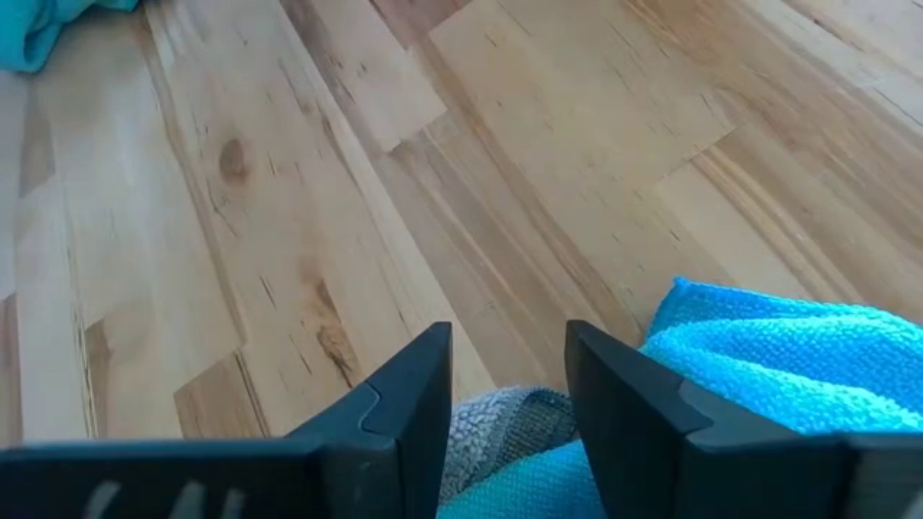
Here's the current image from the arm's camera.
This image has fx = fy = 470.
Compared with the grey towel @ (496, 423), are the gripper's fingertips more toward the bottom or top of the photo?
top
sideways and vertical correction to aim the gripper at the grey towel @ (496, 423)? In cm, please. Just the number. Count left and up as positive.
(0.3, -3.8)
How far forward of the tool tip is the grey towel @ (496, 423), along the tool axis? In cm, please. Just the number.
1.7
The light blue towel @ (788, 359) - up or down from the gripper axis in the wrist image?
down
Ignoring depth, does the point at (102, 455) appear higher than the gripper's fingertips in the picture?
no
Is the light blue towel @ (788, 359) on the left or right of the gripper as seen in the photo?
right
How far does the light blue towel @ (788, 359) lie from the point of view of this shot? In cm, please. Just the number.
12.2
